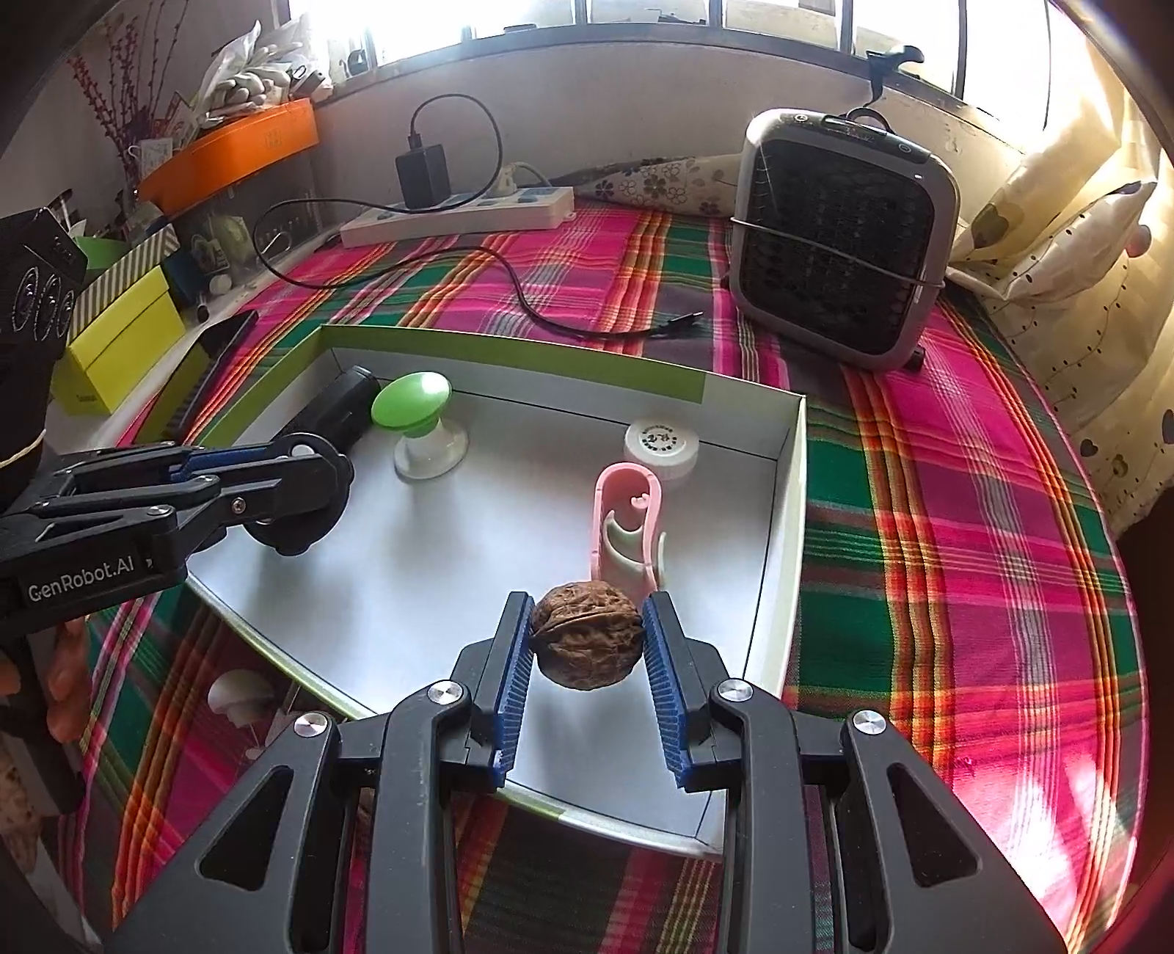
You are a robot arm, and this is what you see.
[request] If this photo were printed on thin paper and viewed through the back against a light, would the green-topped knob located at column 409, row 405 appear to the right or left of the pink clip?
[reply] right
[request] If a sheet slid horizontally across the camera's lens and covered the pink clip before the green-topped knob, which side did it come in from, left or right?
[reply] right
